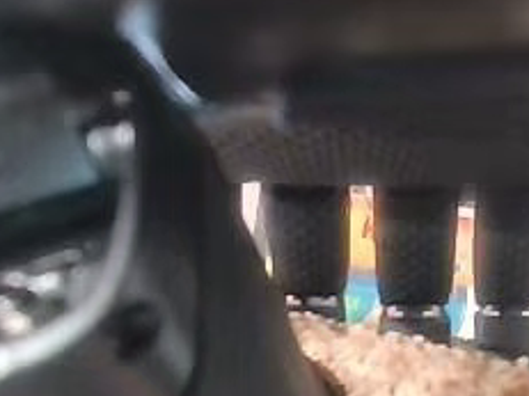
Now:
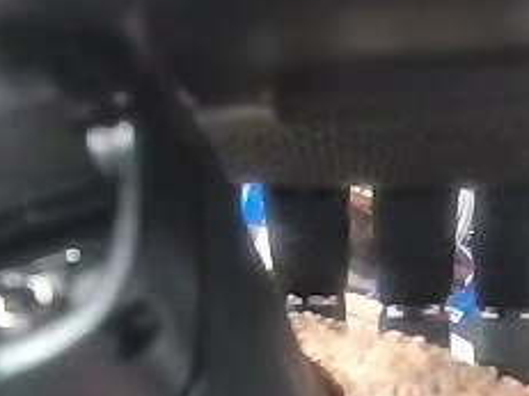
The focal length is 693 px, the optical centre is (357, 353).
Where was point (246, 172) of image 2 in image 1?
on the gripper
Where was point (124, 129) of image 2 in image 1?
on the gripper
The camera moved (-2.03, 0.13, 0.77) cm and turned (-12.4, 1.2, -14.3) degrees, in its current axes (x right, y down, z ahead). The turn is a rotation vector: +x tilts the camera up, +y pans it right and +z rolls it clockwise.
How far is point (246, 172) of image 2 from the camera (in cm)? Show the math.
Match in image 1: it moves with the camera, so can't triangulate
Depth ≈ 8.1 cm
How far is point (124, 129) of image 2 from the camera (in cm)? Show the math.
Match in image 1: it moves with the camera, so can't triangulate
Depth ≈ 5.4 cm
